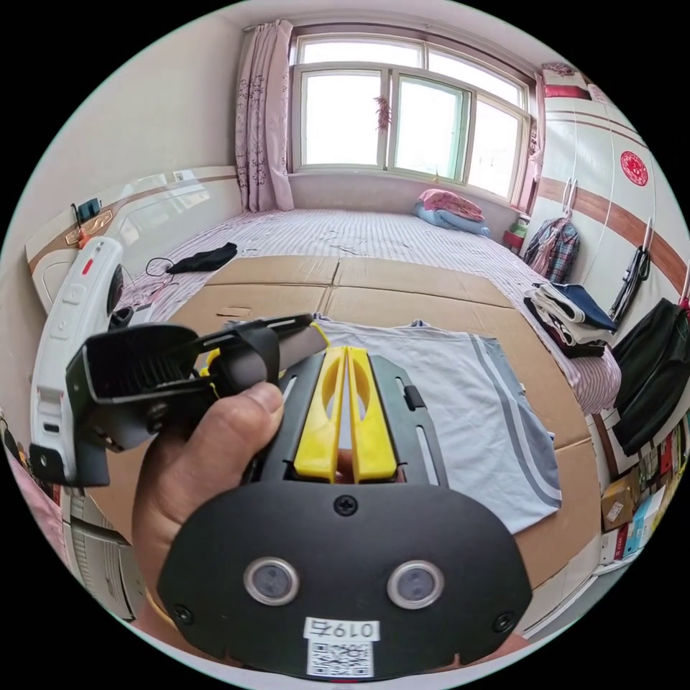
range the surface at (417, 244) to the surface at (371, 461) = 156.0 centimeters.
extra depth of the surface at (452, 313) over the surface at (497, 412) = 29.5 centimeters.
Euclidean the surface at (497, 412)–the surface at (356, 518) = 46.3 centimeters.
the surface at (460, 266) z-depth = 107.1 centimeters.
